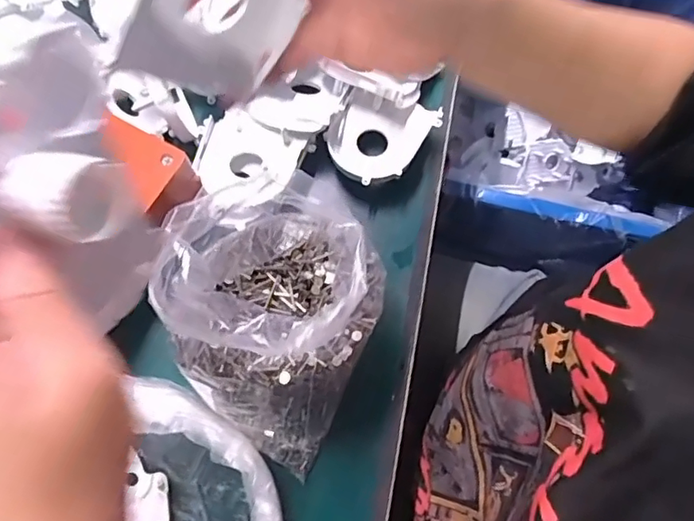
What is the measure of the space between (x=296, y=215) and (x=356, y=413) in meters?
0.136

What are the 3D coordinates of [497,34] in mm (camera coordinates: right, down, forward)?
(72, -108, 260)

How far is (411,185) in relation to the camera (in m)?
0.409

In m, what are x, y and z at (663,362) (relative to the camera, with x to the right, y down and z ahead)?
(0.125, 0.040, 0.216)

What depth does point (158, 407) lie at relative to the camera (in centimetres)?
32.2

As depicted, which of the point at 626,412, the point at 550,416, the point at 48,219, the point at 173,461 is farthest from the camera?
the point at 173,461

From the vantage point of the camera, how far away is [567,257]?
0.657 metres

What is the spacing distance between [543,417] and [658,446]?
0.092 meters

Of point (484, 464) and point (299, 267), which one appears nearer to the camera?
point (299, 267)

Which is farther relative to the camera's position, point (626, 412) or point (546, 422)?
point (546, 422)

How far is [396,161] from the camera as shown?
0.392 m

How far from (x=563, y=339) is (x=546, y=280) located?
31.4 cm

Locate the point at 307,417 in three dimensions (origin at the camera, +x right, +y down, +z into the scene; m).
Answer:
(-0.022, 0.089, 0.313)

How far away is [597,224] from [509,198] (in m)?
0.094

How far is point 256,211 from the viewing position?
0.320m

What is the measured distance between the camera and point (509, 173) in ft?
2.652

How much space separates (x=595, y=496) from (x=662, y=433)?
3.6cm

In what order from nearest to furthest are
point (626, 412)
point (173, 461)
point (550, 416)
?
point (626, 412)
point (550, 416)
point (173, 461)

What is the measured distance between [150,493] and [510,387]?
0.226 m

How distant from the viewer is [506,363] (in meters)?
0.317

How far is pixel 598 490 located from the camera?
0.215m

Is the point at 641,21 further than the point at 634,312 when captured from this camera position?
Yes

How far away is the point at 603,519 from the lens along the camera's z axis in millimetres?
208
